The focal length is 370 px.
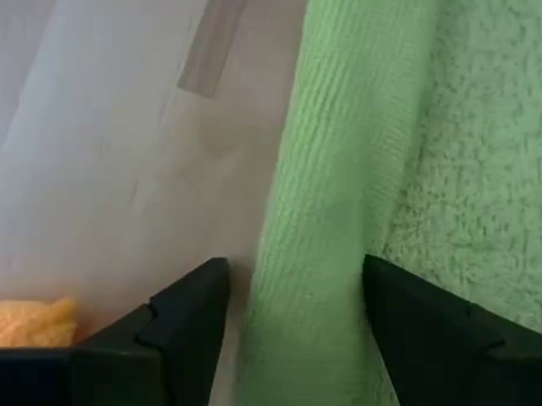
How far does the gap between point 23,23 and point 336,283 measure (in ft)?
0.376

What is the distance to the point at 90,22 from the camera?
10.5 centimetres

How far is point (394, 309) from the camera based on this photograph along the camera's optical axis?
3.36 inches

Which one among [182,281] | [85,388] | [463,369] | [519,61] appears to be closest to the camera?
[85,388]

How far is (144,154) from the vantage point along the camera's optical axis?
0.343 feet

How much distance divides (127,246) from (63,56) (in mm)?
57

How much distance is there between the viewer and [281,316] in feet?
0.314

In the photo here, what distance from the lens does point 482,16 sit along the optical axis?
0.352 feet

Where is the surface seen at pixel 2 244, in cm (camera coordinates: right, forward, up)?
(-7.6, 10.3, -1.2)

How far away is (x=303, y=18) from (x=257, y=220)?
2.33 inches

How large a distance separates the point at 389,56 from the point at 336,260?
0.056 meters

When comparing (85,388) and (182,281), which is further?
(182,281)

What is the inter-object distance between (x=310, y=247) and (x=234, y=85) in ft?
0.165

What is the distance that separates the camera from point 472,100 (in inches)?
4.20

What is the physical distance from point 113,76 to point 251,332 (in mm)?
81

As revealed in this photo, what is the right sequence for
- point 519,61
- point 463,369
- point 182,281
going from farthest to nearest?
point 519,61 → point 182,281 → point 463,369

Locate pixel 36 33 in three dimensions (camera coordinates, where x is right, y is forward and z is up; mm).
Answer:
(-67, 105, 49)

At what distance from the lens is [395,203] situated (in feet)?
0.345

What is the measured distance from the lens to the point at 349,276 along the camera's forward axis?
0.099 m

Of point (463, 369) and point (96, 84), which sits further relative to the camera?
point (96, 84)

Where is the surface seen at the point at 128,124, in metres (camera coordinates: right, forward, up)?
(-0.041, 0.105, 0.022)

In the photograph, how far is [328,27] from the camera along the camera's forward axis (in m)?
0.095
